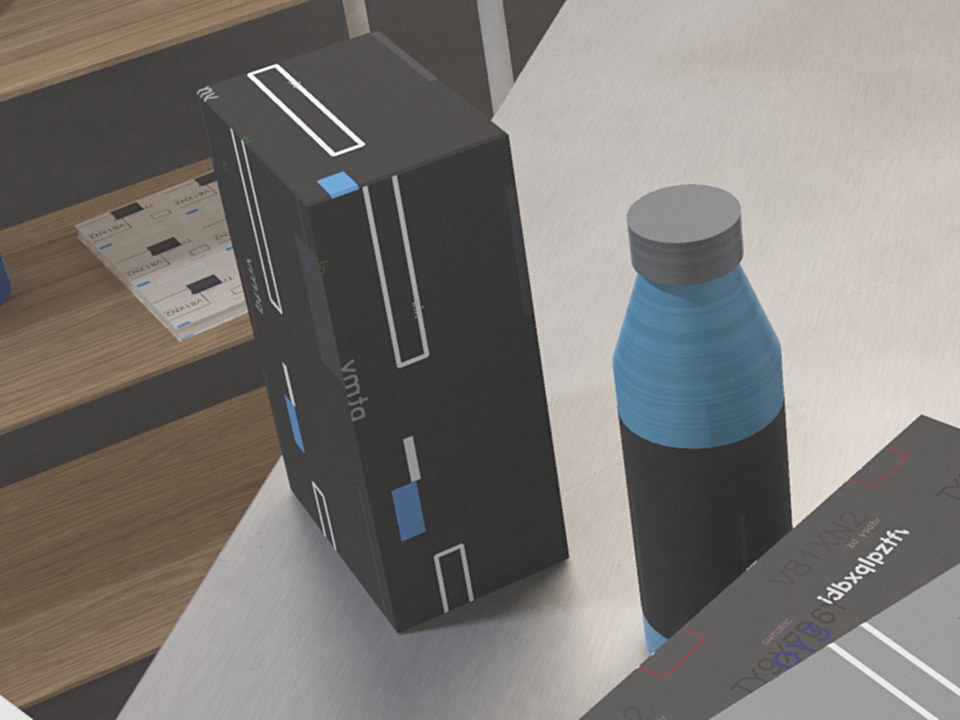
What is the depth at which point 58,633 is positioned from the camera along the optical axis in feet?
5.65

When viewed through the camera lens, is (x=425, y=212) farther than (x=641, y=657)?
No

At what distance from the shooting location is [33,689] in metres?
1.67

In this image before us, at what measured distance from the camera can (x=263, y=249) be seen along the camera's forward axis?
1.973ft

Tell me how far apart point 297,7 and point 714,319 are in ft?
7.64

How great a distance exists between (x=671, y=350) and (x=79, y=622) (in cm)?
128.8

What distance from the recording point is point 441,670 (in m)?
0.61

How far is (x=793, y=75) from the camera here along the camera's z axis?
901mm

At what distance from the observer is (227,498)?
6.068ft

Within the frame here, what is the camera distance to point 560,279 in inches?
30.89

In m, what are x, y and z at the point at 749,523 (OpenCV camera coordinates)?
(0.075, 0.045, 0.554)

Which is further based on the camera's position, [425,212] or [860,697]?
[425,212]

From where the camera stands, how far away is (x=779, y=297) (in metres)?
0.75

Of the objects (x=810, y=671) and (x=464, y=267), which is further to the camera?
(x=464, y=267)

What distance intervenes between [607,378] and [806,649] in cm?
27.9

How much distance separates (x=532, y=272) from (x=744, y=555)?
255mm

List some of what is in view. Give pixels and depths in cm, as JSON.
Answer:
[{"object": "box", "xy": [392, 320], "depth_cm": 56.8}]

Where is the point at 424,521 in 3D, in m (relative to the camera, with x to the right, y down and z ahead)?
(-0.017, 0.049, 0.608)
